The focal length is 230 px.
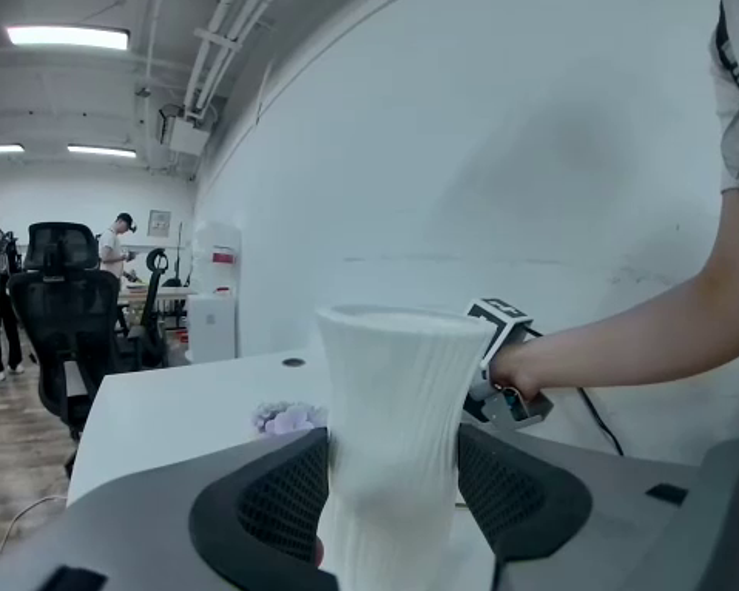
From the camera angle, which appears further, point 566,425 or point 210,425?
point 210,425

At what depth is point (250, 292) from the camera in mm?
1302

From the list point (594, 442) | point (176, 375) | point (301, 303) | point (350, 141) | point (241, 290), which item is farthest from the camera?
point (241, 290)

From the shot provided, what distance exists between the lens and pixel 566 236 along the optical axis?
306 millimetres

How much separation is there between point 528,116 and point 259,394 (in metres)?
0.803

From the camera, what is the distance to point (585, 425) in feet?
0.835

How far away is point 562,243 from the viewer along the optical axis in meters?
0.311

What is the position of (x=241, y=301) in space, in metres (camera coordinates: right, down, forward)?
(-0.826, 0.029, 1.427)

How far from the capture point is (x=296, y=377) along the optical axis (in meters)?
0.565

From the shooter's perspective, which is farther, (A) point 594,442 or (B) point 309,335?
(B) point 309,335

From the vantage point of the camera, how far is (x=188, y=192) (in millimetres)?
4591

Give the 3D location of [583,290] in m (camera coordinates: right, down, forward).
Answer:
(0.337, -0.015, 0.284)

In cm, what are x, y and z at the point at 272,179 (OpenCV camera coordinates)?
(-52.3, -62.3, 116.7)

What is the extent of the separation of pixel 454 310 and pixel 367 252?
28.7cm

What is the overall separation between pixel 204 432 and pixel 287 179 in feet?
3.426

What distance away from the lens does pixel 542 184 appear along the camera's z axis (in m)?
0.334

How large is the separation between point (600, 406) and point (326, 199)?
894 mm

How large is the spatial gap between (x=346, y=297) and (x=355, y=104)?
0.687 metres

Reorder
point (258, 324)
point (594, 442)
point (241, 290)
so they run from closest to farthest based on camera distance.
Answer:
point (594, 442) → point (258, 324) → point (241, 290)

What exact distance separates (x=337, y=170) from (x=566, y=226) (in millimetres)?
689

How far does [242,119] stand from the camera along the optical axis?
1.986 meters

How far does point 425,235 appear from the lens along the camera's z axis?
50.0 centimetres

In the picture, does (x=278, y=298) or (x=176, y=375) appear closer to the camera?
(x=176, y=375)
